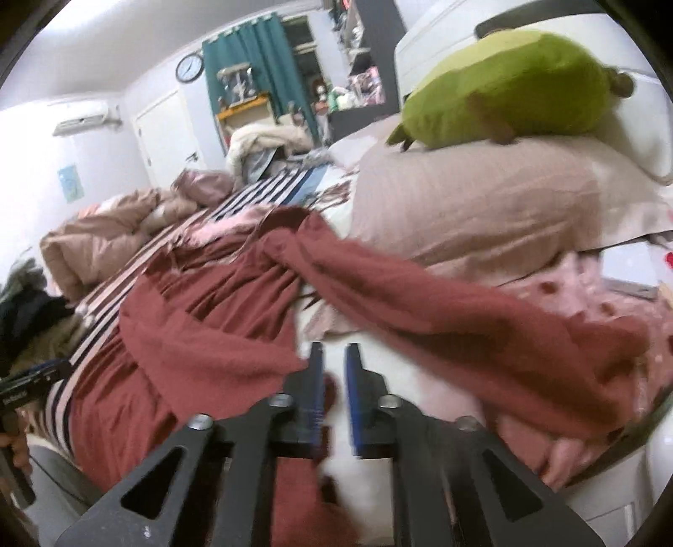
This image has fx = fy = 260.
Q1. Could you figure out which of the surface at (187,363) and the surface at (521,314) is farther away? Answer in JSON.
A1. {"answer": "surface at (187,363)"}

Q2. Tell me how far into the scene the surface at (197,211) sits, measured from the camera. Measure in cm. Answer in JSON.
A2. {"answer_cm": 108.2}

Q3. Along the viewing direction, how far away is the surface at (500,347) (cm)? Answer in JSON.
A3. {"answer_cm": 11.2}

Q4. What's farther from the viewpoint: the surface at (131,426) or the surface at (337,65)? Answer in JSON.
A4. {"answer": "surface at (337,65)"}

